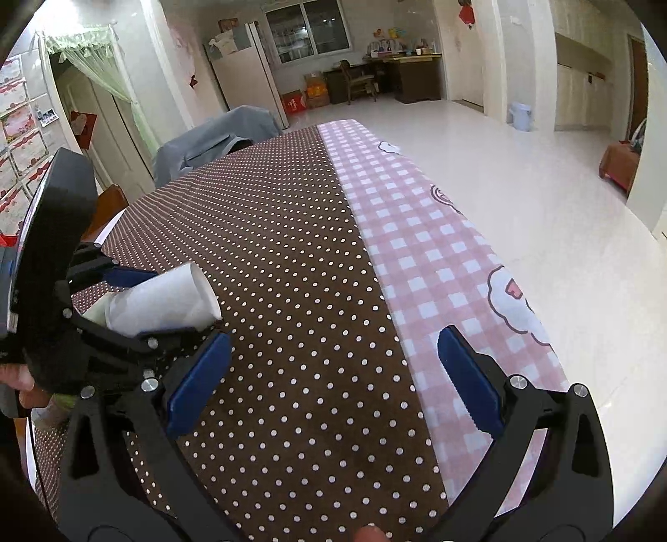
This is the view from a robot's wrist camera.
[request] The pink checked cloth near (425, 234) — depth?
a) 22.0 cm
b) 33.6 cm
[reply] a
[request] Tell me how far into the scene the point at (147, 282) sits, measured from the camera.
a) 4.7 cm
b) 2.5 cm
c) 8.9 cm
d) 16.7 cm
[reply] d
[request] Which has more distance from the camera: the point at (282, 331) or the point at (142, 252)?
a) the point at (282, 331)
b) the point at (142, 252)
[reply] b
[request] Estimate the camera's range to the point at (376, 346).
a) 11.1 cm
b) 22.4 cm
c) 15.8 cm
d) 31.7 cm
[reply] c
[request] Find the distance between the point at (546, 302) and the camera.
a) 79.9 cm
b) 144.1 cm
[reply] a
